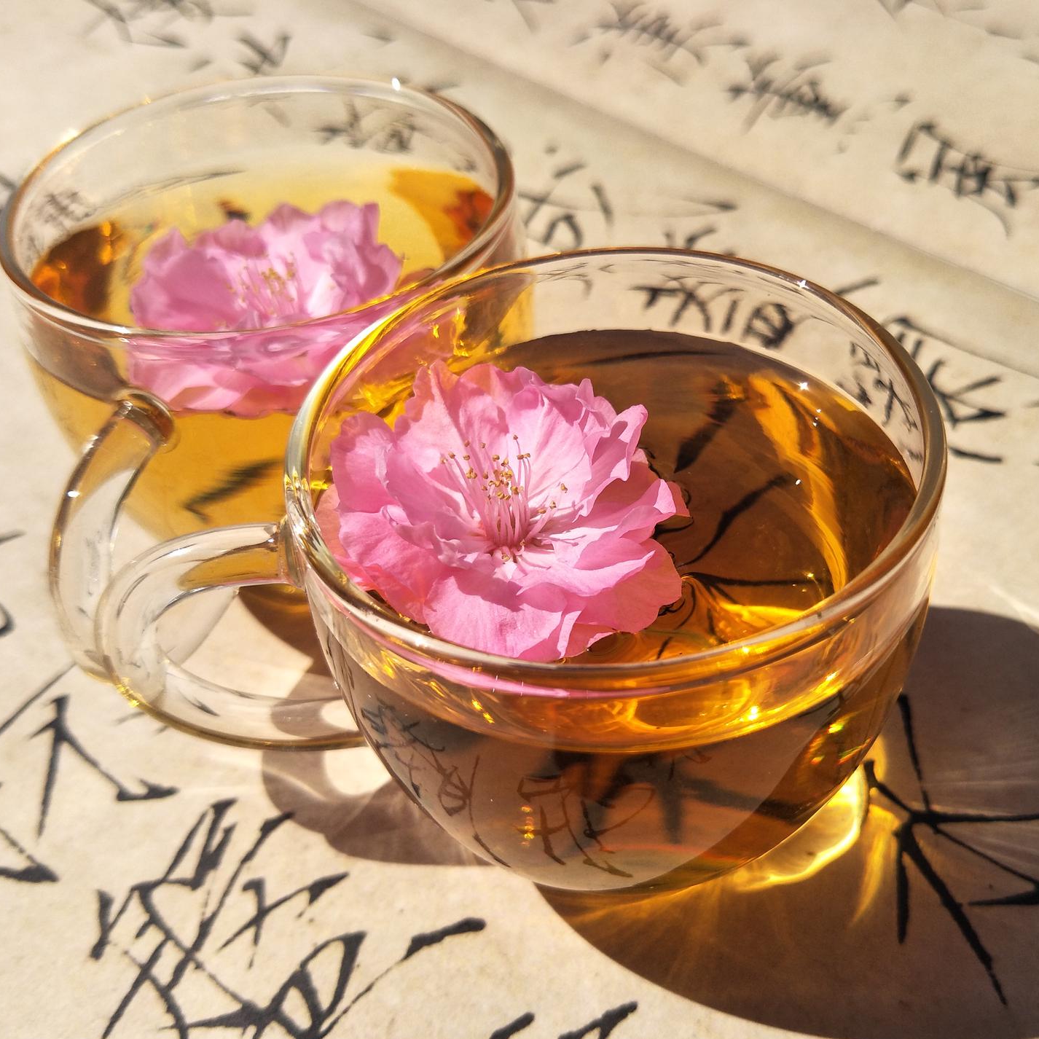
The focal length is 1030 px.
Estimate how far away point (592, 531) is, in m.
0.117
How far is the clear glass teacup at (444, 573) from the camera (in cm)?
14.8
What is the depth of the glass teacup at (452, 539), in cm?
14.8
